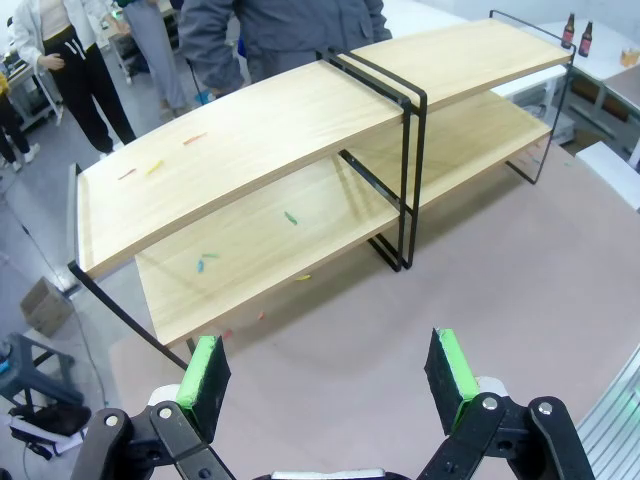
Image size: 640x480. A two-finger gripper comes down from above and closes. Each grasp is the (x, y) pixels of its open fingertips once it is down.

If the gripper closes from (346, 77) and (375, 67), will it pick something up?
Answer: Yes

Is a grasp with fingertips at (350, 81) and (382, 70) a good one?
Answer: Yes

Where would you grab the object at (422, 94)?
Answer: [[361, 97], [412, 81]]

